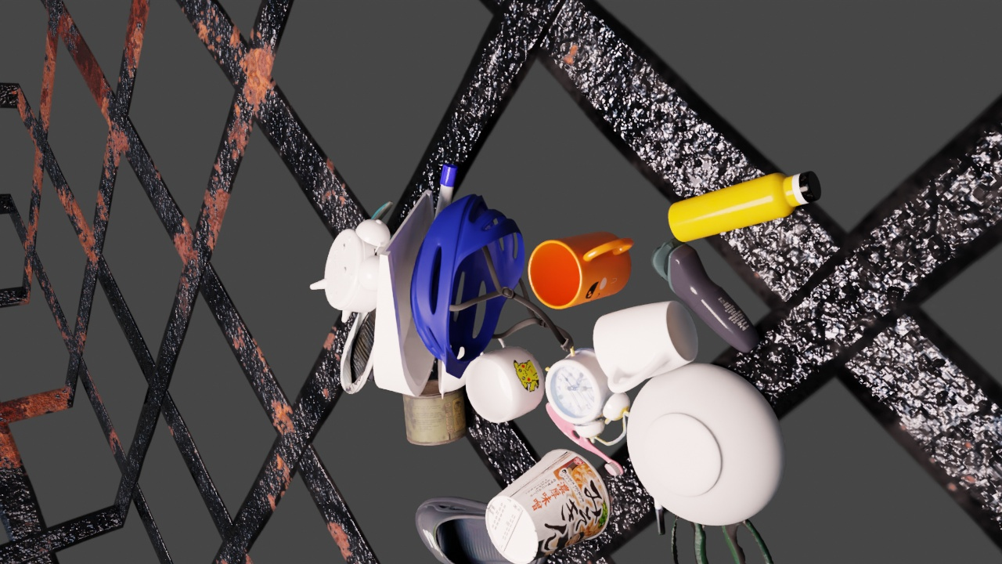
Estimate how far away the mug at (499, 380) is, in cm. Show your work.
Edge pixels: (465, 384), (544, 384)
True size: about 10.6 cm
Size in the image = 544 - 465 = 79 px
Focal length: about 720 px
Distance = focal length * true size / size in the image = 720 * 10.6 / 79 = 96.6 cm
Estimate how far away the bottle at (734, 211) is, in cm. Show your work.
Edge pixels: (668, 224), (819, 184)
True size: about 15.5 cm
Size in the image = sqrt((819 - 668)^2 + (224 - 184)^2) = 156 px
Distance = focal length * true size / size in the image = 720 * 15.5 / 156 = 71.5 cm
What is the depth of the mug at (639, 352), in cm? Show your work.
Edge pixels: (597, 360), (693, 321)
True size: about 11.2 cm
Size in the image = sqrt((693 - 597)^2 + (360 - 321)^2) = 104 px
Distance = focal length * true size / size in the image = 720 * 11.2 / 104 = 77.5 cm
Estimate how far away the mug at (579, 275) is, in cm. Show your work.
Edge pixels: (528, 278), (631, 261)
True size: about 11.9 cm
Size in the image = sqrt((631 - 528)^2 + (278 - 261)^2) = 104 px
Distance = focal length * true size / size in the image = 720 * 11.9 / 104 = 82.4 cm
